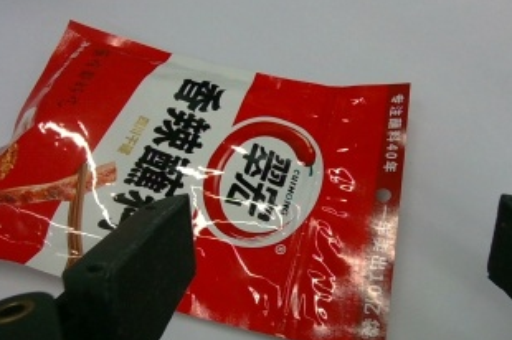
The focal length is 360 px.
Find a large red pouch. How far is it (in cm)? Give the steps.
Pixel: (147, 126)
Endpoints: (4, 147), (396, 221)
Size in pixels = √((396 − 4)² + (221 − 147)²) = 399 px
Actual size ≈ 19.7 cm
Distance from the camera = focal length × actual size ÷ size in pixels = 360 × 19.7 ÷ 399 = 17.8 cm
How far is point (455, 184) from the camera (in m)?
0.208
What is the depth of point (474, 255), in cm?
18.6
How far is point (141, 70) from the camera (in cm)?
21.6
